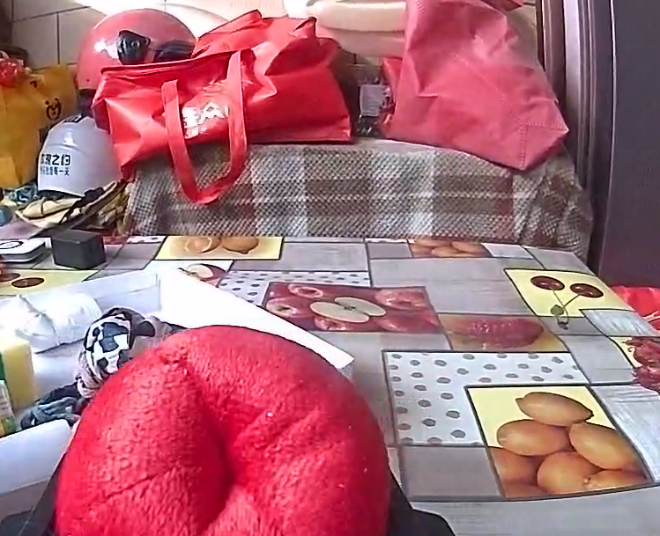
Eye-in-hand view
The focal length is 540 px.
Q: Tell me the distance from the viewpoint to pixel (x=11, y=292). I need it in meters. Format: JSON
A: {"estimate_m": 0.528}
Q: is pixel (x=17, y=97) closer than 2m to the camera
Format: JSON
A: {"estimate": true}
